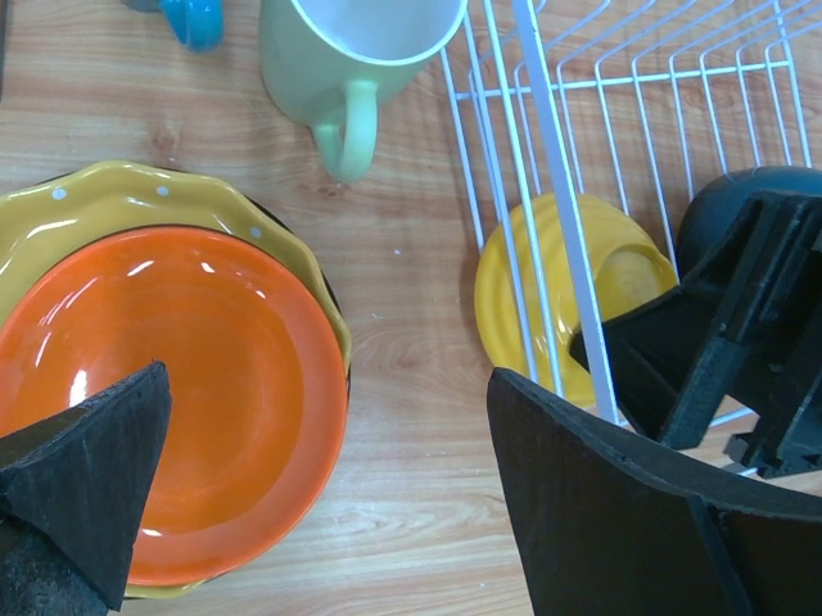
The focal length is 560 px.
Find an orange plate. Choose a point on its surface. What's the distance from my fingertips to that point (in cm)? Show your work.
Where the fingertips would meet: pixel (328, 378), depth ≈ 14.9 cm
Orange plate: pixel (170, 294), depth ≈ 24.7 cm
Ahead = object depth − fingertip depth = 24.7 − 14.9 = 9.8 cm
Right of the fingertips ≈ -7.1 cm
Down from the fingertips ≈ -2.6 cm
Straight-line distance = √(ahead² + right² + down²) = √(9.8² + (-7.1)² + (-2.6)²) = 12.4 cm
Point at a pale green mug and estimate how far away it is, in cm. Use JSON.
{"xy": [341, 82], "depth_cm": 23.3}
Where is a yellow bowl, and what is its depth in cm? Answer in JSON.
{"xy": [631, 268], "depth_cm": 27.8}
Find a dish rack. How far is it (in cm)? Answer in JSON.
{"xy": [624, 99], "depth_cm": 37.8}
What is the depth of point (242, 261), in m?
0.251
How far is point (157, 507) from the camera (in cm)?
24.1
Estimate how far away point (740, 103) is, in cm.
40.8
